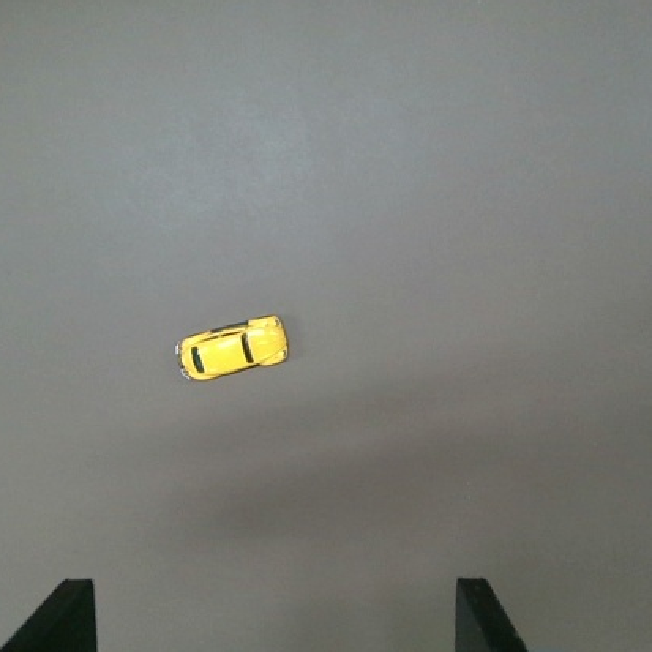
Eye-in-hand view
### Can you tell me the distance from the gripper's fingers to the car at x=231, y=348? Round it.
about 17 in

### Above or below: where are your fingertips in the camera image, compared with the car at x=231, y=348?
below

